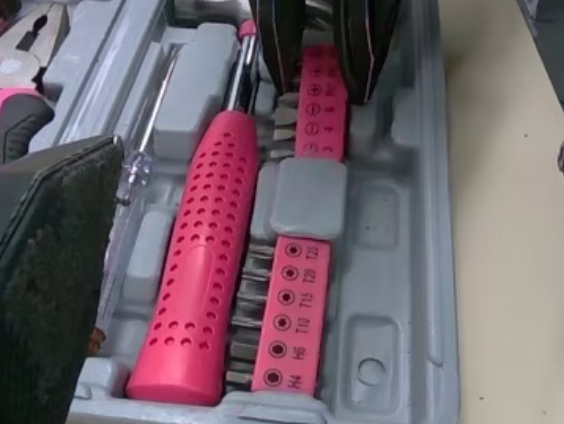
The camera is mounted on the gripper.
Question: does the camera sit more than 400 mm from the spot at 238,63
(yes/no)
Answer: No

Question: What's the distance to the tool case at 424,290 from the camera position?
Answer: 169 mm

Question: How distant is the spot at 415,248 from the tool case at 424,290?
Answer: 18 mm

